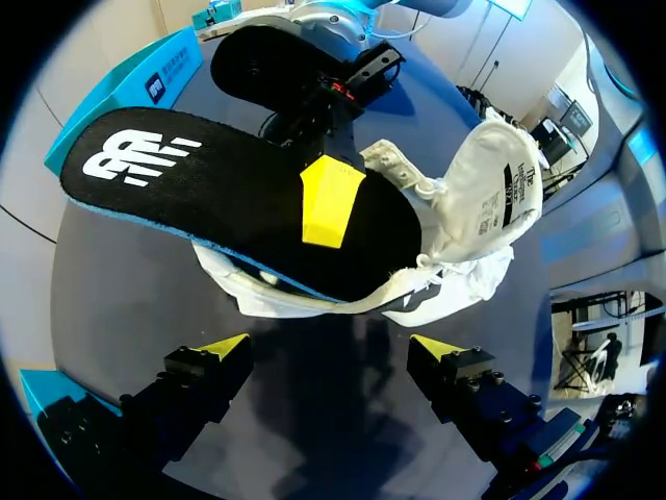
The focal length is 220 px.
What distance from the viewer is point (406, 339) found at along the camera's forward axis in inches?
7.82

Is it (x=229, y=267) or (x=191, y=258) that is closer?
(x=229, y=267)

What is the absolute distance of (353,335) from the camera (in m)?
0.20

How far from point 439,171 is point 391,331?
0.719 ft

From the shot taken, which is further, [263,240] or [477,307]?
[477,307]

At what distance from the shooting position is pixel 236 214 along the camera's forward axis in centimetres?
8.0

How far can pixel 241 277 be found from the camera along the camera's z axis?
11.6 cm

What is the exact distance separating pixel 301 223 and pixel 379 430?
216mm

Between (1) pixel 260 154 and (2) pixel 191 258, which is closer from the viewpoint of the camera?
(1) pixel 260 154

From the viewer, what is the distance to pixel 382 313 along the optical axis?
0.647ft

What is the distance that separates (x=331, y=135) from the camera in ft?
0.31

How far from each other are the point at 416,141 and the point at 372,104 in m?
0.10

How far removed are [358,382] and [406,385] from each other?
0.167 ft

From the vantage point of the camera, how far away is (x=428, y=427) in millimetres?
170

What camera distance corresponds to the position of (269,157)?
9.2 centimetres

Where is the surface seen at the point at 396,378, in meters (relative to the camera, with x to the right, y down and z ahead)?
(0.065, 0.122, 0.187)

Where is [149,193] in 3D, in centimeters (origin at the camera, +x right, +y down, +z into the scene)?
(-7.0, -2.4, 6.0)

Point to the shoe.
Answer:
(474, 197)
